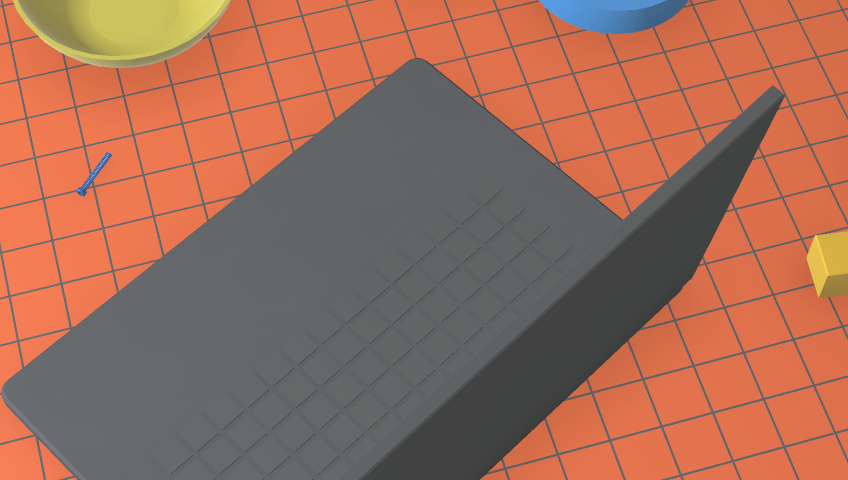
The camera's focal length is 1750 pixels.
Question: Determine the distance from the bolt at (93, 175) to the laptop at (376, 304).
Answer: 19.8 centimetres

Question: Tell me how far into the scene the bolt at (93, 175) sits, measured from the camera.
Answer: 106.9 centimetres

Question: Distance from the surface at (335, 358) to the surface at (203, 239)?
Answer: 11.2 centimetres

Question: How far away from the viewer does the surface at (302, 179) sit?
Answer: 105.9 centimetres

